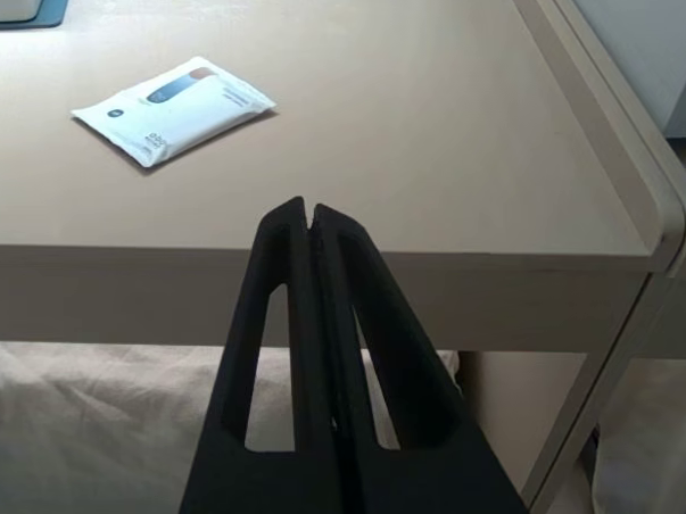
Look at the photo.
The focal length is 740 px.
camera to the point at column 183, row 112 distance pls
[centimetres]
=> 55
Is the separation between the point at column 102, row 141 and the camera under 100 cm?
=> Yes
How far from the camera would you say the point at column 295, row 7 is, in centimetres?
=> 71
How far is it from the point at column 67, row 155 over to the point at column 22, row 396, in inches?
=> 14
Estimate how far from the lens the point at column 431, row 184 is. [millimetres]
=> 513
